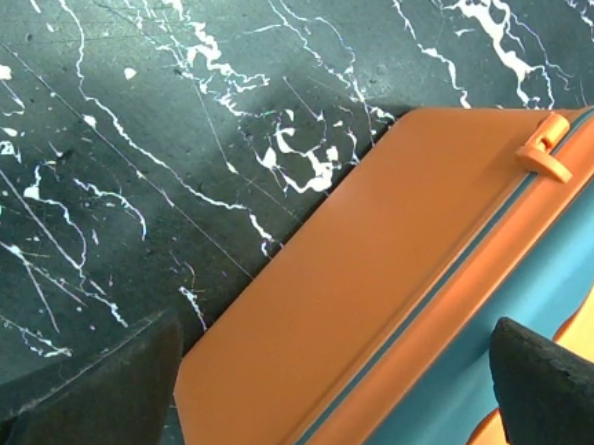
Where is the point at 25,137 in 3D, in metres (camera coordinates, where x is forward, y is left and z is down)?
(0.237, 0.113, -0.035)

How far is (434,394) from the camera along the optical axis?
145mm

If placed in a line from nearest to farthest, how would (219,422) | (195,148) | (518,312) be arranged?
(518,312) → (219,422) → (195,148)

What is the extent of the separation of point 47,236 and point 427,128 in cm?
17.9

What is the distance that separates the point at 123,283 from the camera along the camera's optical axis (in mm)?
263

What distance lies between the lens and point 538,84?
1.049ft

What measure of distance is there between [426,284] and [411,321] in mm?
15

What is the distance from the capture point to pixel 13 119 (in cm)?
23.4

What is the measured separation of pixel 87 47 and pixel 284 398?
16.7cm

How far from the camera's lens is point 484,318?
0.148m

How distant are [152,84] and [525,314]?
0.186 meters

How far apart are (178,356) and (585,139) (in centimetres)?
13.9

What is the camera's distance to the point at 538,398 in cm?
10.7

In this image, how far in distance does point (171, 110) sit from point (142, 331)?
14.7 centimetres

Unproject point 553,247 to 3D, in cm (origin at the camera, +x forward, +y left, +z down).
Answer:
(14.9, -7.3, 0.7)

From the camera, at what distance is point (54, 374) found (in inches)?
4.02

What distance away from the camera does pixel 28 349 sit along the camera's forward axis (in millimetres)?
255

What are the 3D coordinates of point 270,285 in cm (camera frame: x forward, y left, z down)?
(25.6, 1.2, 3.0)

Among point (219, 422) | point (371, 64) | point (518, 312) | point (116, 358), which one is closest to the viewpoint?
point (116, 358)

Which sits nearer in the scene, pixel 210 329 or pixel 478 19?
pixel 210 329

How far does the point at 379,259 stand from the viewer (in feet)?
0.659

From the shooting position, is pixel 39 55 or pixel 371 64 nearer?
pixel 39 55

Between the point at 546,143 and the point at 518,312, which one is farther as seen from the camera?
the point at 546,143
